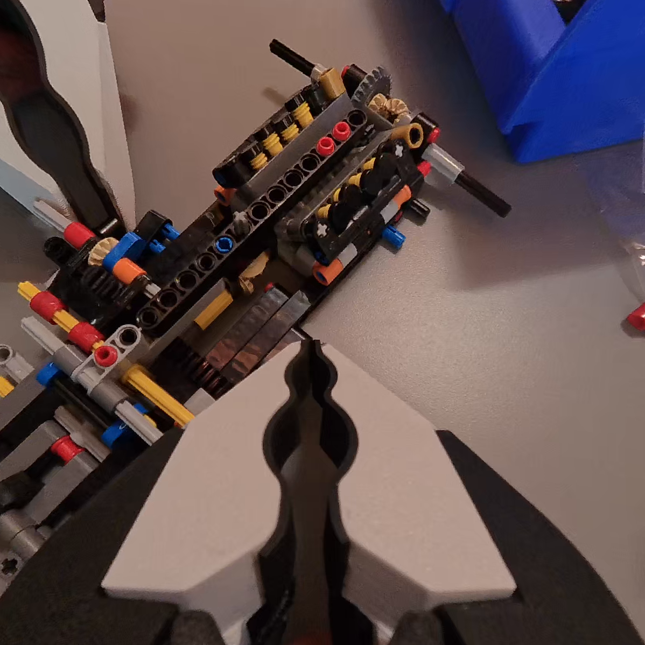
**Question:** Pick the nearer of pixel (123,611) and pixel (90,113).
**Answer:** Pixel (123,611).

**Question:** Pick the nearer of pixel (194,35) and pixel (317,428).
**Answer:** Pixel (317,428).

**Question:** Pick the nearer of pixel (639,199) and pixel (159,491).
**Answer:** Pixel (159,491).

**Question:** Estimate how far from the lens pixel (312,378) is.
**Answer:** Approx. 132 mm.

**Question:** What's the straight distance from pixel (317,428) over to pixel (90,113)?
**Answer:** Approx. 127 mm.

